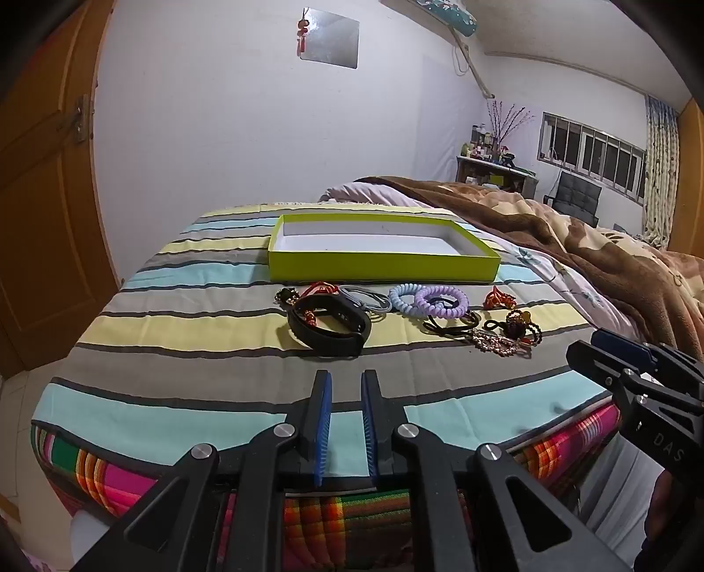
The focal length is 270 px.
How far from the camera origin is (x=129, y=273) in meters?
1.04

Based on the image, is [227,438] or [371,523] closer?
[371,523]

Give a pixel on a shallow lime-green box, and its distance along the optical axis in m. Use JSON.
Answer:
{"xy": [383, 264], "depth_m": 0.284}

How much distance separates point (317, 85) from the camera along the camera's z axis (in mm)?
1131

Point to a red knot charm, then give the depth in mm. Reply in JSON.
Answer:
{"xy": [500, 299], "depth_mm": 270}

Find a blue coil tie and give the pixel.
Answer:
(403, 297)

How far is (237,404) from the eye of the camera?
151mm

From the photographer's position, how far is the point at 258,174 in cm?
124.3

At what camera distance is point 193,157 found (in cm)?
99.0

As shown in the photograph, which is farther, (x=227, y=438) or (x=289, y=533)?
(x=227, y=438)

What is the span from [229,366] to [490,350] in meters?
0.21

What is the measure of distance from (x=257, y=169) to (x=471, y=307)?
1.34 m

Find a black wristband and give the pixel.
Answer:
(330, 328)

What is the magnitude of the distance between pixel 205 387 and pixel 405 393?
134 millimetres

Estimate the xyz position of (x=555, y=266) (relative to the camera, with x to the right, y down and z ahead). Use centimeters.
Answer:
(50.2, -10.1, 51.5)

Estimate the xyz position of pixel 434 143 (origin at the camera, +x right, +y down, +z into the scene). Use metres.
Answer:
(0.721, -1.389, 1.901)

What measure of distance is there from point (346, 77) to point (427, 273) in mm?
1610

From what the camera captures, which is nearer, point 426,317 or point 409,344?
point 409,344

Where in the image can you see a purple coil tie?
(442, 302)

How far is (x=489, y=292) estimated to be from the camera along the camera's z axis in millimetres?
294

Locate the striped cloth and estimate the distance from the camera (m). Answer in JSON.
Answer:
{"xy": [198, 335], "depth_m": 0.203}

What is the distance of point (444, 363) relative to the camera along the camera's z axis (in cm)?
19.3

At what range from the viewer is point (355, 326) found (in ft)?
0.71
